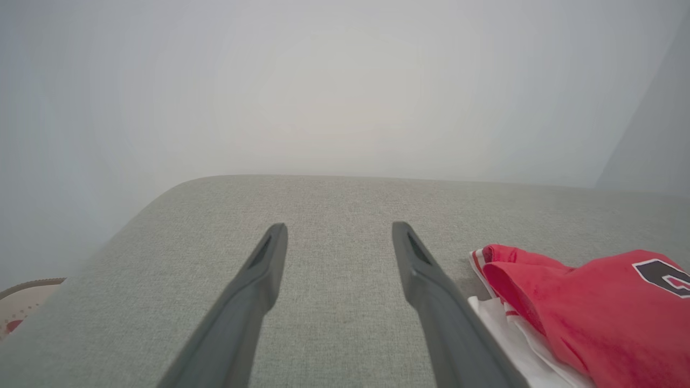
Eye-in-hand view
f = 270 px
Which sits in front relative to the camera, pixel (337,34) or pixel (563,328)?
(1) pixel (337,34)
(2) pixel (563,328)
Answer:
(2)
Of pixel (446,117) and pixel (392,345), which is a longer way from the camera?
(1) pixel (392,345)
(2) pixel (446,117)
Answer:
(2)
Tell me the distance from the viewpoint to pixel (297,316).
(1) 76.4 cm
(2) 41.6 cm
(3) 22.7 cm
(4) 140.4 cm
Answer:
(3)
Is pixel (145,152) nearer the camera than pixel (56,347) is?
(1) Yes
(2) No
Answer:
(2)
What's the spatial distance between pixel (337,34) and pixel (145,152)?
(1) 85.9 cm
(2) 50.4 cm
(3) 29.6 cm
Answer:
(2)
